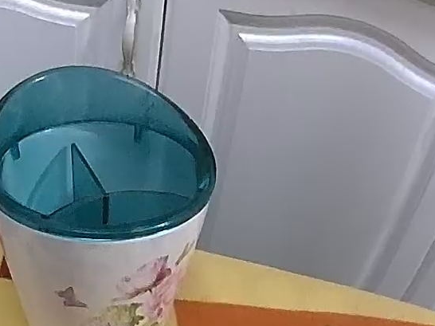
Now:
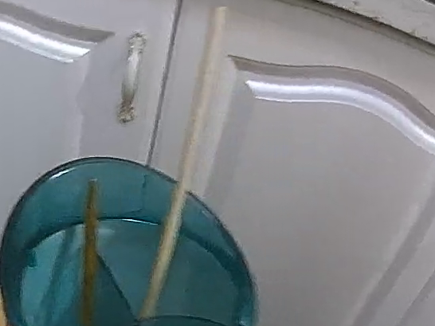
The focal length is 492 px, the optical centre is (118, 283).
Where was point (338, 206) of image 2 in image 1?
[341, 154]
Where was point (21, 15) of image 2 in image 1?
out of view
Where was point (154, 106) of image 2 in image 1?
[153, 62]
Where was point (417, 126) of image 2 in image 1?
[410, 69]
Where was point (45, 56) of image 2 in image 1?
[50, 22]
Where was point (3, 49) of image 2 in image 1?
[12, 19]
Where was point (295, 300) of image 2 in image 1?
[308, 255]
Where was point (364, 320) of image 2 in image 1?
[378, 274]
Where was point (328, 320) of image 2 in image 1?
[342, 275]
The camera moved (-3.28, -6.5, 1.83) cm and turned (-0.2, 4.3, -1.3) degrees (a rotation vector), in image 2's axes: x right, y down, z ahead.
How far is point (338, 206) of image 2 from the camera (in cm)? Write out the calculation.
In image 1: (341, 154)
Lens distortion: too large to triangulate
Estimated depth ≈ 57.5 cm
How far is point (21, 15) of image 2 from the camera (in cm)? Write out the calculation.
In image 1: out of view, so can't triangulate
Estimated depth ≈ 46.9 cm
